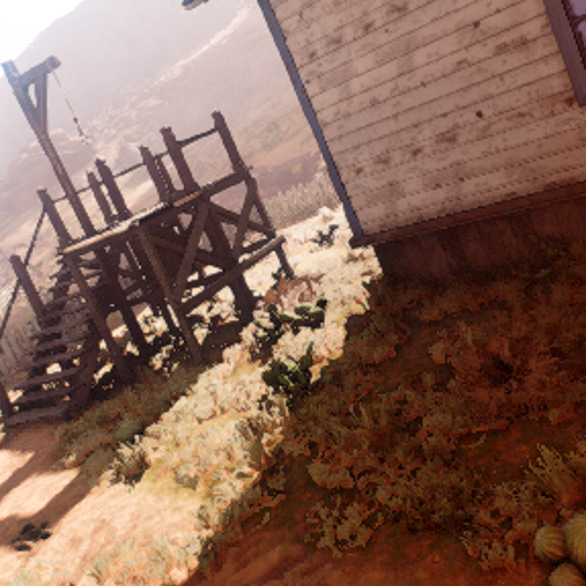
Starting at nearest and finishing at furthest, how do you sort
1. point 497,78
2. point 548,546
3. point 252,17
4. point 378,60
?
point 548,546
point 497,78
point 378,60
point 252,17

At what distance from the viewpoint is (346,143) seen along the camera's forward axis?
8.86 m

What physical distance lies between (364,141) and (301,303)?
10.1ft

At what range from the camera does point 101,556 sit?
19.7 ft

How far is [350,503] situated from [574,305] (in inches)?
126

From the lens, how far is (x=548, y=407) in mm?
5286

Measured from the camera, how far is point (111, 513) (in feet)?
22.2

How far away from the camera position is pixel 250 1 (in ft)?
208

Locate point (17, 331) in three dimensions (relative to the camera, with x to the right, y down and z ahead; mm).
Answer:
(-6569, 857, 15592)

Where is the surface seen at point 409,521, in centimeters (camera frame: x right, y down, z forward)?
(79, 154, 463)

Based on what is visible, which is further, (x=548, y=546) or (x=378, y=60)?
(x=378, y=60)

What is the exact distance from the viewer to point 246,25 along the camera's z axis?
55.8 meters

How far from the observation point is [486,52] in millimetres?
7263

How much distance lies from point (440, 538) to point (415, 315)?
14.0 feet

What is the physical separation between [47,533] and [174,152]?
5969 mm

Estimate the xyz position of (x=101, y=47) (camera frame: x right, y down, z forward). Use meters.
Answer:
(-21.32, -27.38, 70.02)

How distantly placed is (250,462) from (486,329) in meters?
2.78

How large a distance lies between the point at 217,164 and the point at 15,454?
27829mm

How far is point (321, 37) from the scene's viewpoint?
835cm

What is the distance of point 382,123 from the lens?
27.6 ft

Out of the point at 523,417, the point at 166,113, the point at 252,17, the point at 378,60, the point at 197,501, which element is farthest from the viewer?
the point at 252,17

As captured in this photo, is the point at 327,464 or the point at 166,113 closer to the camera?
the point at 327,464

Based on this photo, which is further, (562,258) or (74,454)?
(74,454)
